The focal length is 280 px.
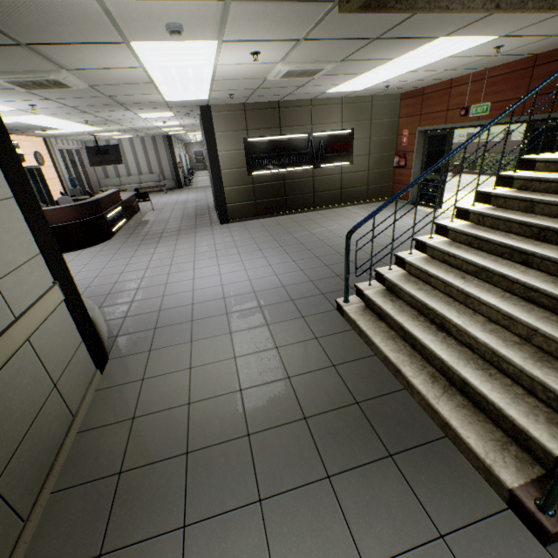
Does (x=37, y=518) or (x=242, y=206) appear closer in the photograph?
(x=37, y=518)

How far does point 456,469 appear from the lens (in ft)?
6.47

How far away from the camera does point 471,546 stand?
1.60m

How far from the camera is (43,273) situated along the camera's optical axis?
248 cm

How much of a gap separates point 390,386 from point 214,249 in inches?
204

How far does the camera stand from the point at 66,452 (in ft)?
7.57

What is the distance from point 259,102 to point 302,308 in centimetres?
671

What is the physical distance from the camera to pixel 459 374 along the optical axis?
2.30 m

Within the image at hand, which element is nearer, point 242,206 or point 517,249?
point 517,249

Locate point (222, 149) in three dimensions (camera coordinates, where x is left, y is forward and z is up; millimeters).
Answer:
(1642, 8148, 3781)

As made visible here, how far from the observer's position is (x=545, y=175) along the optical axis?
3281 mm

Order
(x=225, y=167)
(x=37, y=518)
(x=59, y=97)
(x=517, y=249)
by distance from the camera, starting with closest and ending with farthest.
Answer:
(x=37, y=518) → (x=517, y=249) → (x=59, y=97) → (x=225, y=167)

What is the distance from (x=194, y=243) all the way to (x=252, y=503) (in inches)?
250

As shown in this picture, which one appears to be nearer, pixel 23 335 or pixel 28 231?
pixel 23 335

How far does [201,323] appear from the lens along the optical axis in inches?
155

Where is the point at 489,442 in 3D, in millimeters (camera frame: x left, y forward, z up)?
(-1470, 1947, -1141)

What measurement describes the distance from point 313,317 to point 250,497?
7.32 ft

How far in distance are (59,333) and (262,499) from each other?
2.24 metres

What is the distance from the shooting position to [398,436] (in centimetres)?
222

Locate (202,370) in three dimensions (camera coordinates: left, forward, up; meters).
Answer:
(0.84, 3.07, -1.01)

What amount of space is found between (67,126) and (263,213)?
725 centimetres

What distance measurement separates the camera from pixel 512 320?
94.8 inches

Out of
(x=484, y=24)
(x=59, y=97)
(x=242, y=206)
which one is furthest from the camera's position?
(x=242, y=206)
